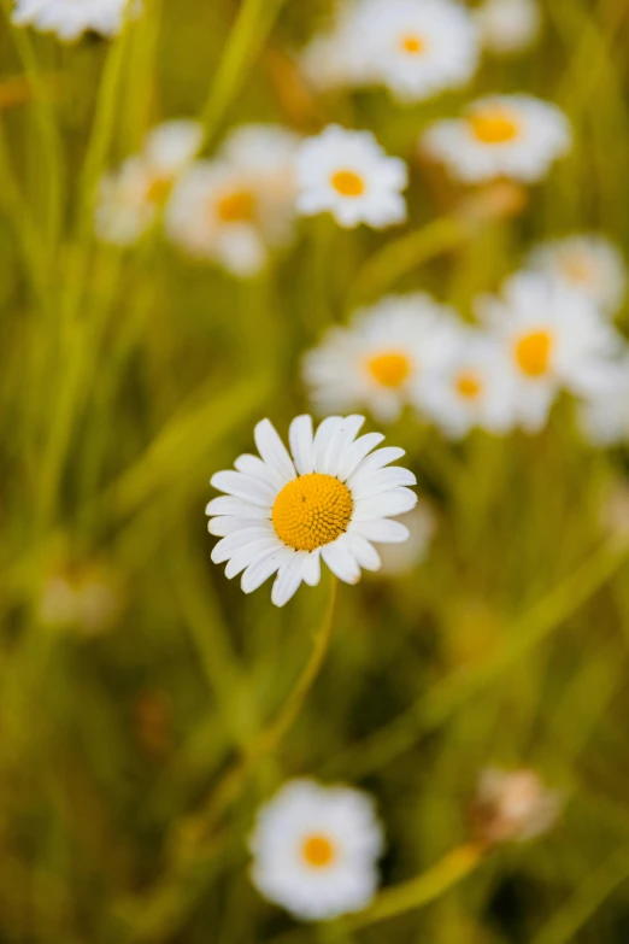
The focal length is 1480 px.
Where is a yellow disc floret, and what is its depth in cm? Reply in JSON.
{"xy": [311, 511], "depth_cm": 28.6}
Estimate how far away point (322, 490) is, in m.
0.288
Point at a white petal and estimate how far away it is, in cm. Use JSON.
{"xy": [244, 487], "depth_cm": 29.6}
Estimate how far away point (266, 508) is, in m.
0.298
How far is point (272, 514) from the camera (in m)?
0.292
